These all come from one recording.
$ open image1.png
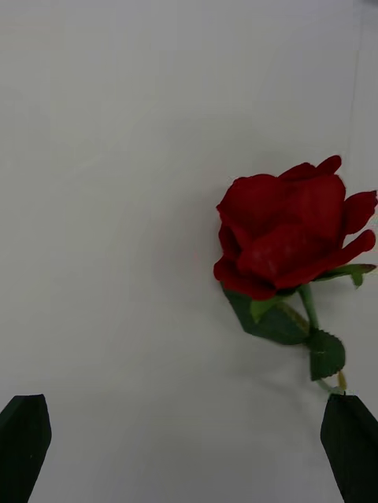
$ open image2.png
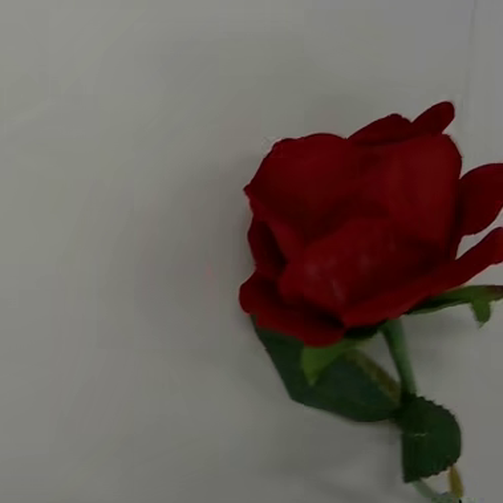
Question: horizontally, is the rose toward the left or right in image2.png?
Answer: right

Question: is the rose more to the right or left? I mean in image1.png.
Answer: right

